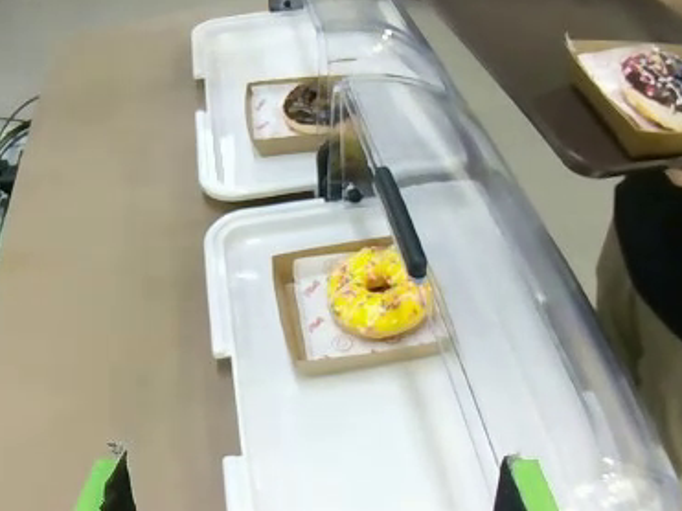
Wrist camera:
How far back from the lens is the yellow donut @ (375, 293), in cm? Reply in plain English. In camera coordinates, the yellow donut @ (375, 293) has a depth of 59.1 cm.
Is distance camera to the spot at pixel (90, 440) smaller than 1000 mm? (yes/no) Yes
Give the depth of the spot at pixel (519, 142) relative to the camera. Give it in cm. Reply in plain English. Seen from the camera, the spot at pixel (519, 142) lies at a depth of 223.8 cm.
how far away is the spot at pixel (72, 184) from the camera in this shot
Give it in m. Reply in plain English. The spot at pixel (72, 184) sits 0.767 m from the camera.
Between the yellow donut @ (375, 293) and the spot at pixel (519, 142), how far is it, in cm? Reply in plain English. The 3D distance between the spot at pixel (519, 142) and the yellow donut @ (375, 293) comes to 180.0 cm.
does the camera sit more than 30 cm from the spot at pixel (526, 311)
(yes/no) Yes
